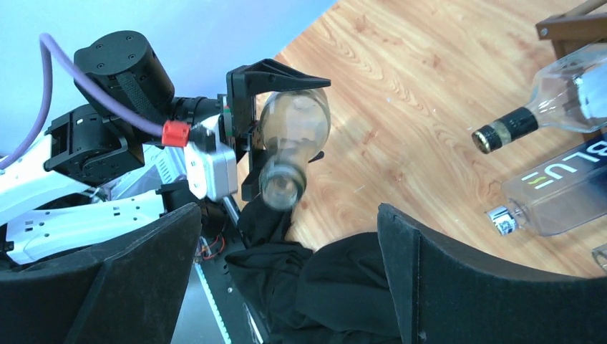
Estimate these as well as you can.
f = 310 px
Is the square bottle at pixel [565, 193] in excess of 50 cm from the lens?
a: Yes b: No

b

Which sits closer to the camera, the spot at pixel [291, 57] or the spot at pixel [261, 87], in this frame?
a: the spot at pixel [261, 87] b: the spot at pixel [291, 57]

a

What is the depth value of the dark-capped bottle at pixel [516, 125]?
a: 6.9 cm b: 3.2 cm c: 14.8 cm d: 31.7 cm

d

how far away is the spot at pixel [78, 307] from the camera in this shot
a: 2.2 cm b: 6.7 cm c: 3.8 cm

b

How far is it from the spot at pixel [604, 201] over to the spot at pixel [181, 248]?
a: 42.7 cm b: 71.5 cm

a

Report the point-to-point distance between the square bottle at pixel [565, 193] and the dark-capped bottle at pixel [516, 125].
a: 29.0 cm b: 9.5 cm c: 16.6 cm d: 50.6 cm

b

